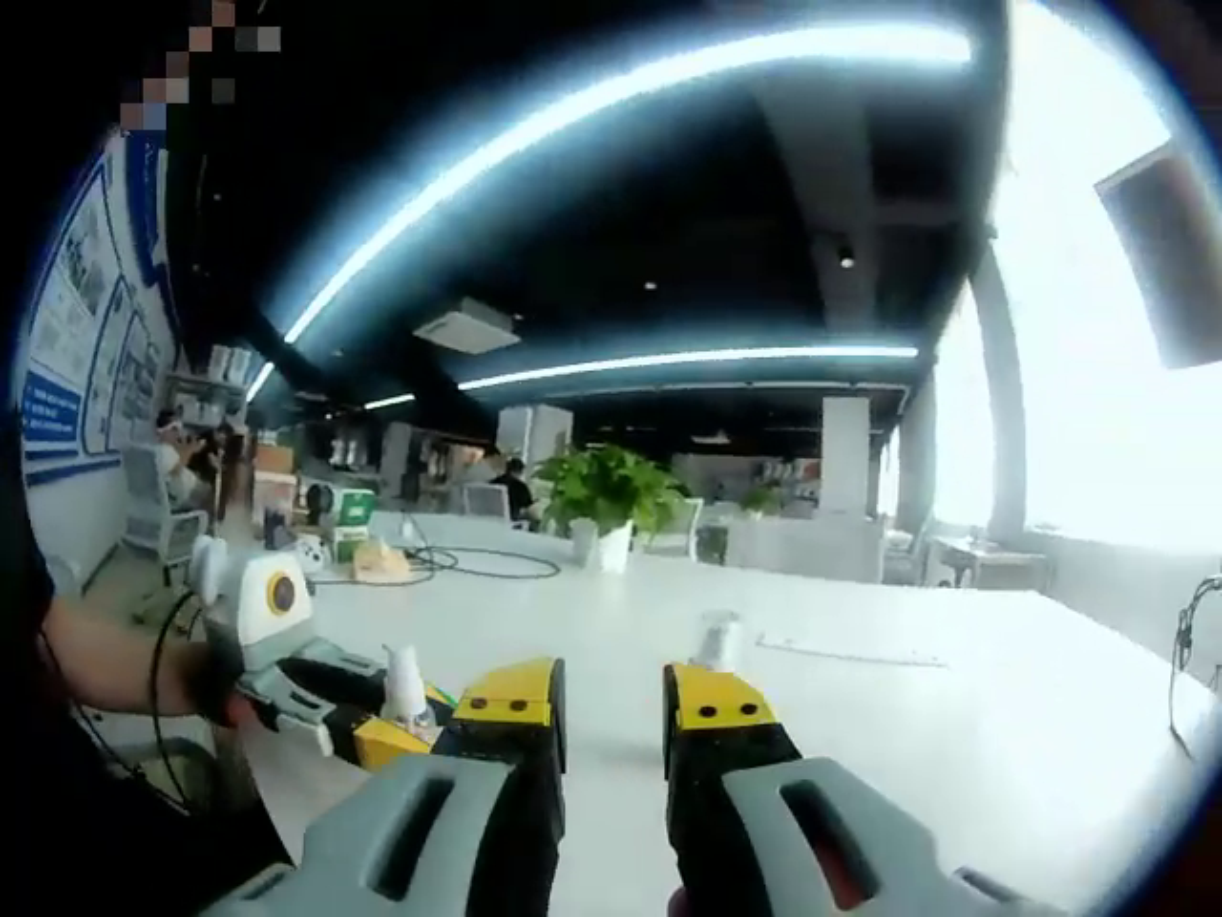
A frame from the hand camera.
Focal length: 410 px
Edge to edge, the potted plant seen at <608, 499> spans 27.4 cm.
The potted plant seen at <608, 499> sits 93.9 cm from the camera.
